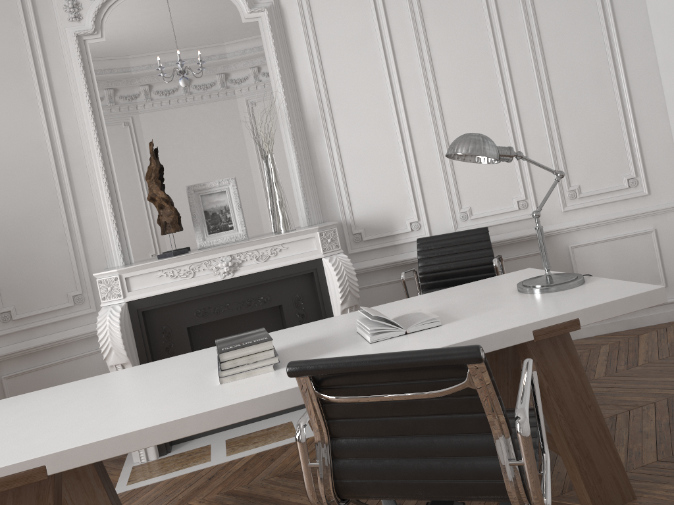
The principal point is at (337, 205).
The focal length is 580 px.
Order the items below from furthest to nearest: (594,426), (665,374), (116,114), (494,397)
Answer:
(116,114) > (665,374) > (594,426) > (494,397)

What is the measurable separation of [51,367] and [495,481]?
3148mm

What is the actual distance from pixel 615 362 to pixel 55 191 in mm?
3609

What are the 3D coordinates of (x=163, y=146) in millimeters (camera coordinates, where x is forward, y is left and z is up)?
(3872, 1154, 389)

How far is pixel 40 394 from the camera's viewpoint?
237 centimetres

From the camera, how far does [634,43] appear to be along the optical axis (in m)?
3.98

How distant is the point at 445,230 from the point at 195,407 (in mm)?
2629

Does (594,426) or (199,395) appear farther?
(594,426)

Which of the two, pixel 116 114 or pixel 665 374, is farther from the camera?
pixel 116 114

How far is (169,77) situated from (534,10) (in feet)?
8.32

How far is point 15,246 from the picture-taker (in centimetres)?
358

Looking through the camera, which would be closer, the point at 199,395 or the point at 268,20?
the point at 199,395

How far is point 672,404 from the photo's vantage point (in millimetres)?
2784

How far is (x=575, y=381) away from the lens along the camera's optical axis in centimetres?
207

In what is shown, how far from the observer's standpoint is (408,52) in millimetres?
4071

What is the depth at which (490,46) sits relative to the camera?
4.04 m

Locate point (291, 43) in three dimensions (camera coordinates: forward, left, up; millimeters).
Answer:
(4113, 319, 1144)

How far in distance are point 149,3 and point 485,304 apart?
297 centimetres

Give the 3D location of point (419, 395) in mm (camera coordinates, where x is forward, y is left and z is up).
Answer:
(1284, -182, -420)

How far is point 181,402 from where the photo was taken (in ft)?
6.10

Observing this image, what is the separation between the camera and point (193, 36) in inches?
155

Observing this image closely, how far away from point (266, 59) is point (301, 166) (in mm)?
783

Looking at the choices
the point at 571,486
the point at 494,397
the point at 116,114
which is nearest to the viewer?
the point at 494,397
